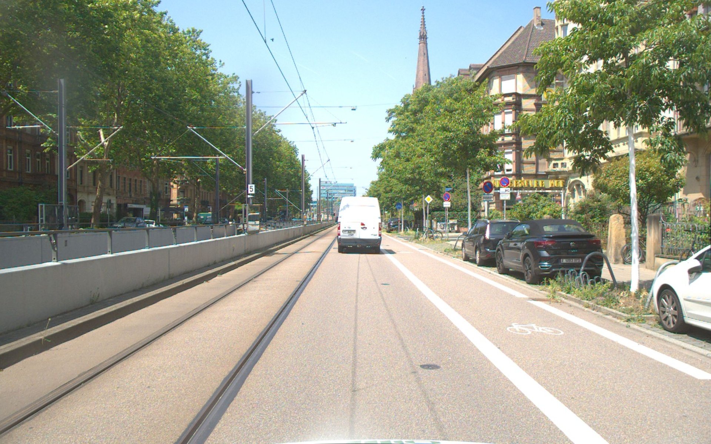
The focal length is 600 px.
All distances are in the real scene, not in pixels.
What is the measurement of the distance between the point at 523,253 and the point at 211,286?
7902mm

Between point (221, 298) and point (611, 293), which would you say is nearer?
point (611, 293)

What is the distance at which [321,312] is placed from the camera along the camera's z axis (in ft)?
32.8

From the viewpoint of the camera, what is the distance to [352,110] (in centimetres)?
5077

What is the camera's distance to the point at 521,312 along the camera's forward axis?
10392 millimetres

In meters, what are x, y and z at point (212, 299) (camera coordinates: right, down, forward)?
(-2.92, 1.52, 11.76)

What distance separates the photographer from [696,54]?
31.1 ft

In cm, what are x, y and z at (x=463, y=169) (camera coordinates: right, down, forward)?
(453, -208, 2663)

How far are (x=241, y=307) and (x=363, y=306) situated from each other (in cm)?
219

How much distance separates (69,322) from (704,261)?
847 centimetres

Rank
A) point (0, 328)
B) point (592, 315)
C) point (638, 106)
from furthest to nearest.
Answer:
point (638, 106), point (592, 315), point (0, 328)

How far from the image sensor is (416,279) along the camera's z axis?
1565cm

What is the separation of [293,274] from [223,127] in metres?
63.0

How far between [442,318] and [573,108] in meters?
4.69

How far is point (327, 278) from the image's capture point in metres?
15.9

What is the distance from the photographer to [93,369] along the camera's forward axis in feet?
20.3

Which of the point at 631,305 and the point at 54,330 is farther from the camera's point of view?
the point at 631,305

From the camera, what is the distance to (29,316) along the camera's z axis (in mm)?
7685

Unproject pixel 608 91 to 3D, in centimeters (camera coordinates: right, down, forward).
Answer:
(462, -226, 1117)

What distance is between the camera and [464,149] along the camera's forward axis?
88.1 feet

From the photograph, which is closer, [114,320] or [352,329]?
[352,329]

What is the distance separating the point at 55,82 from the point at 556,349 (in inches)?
1193

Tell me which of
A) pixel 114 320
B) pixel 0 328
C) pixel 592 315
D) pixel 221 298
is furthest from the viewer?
pixel 221 298
